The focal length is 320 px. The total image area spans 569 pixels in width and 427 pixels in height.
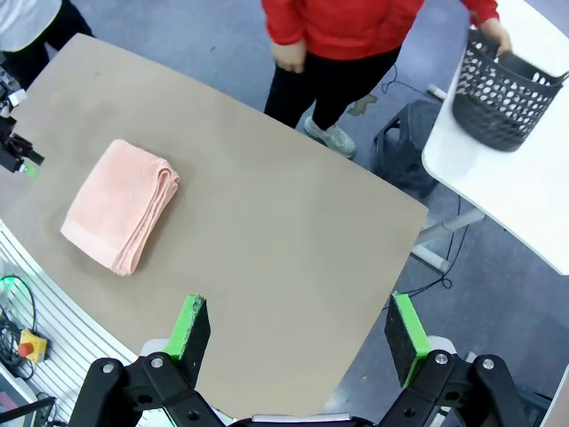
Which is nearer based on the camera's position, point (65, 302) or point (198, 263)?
point (198, 263)

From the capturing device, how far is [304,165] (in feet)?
2.281

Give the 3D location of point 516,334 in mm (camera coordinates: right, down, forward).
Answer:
(1390, 696, 1500)

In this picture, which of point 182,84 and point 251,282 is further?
point 182,84

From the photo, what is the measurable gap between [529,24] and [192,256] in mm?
1541

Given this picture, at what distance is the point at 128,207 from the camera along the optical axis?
1.967 feet

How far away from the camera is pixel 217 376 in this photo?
58.8 cm

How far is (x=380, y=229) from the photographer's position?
0.671 metres

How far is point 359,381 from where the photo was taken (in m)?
1.461

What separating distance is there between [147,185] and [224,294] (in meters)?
0.270

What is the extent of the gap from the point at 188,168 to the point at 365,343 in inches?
49.89

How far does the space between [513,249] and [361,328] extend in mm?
1581

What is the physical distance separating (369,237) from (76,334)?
2.646ft

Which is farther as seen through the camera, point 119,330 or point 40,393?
point 40,393

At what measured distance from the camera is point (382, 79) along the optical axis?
1.825 metres

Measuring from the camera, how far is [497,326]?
4.961ft

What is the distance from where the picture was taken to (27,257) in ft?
2.489

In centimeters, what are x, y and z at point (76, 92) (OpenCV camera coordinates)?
(-59.6, -36.3, 73.0)

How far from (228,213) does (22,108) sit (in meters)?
0.785

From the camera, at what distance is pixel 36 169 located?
0.507 metres

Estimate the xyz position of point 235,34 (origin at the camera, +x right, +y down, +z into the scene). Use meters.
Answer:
(-0.329, -1.201, 1.834)

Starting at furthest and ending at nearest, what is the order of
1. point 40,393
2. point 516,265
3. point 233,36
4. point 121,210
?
1. point 233,36
2. point 516,265
3. point 40,393
4. point 121,210

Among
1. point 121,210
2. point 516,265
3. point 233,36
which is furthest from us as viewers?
point 233,36
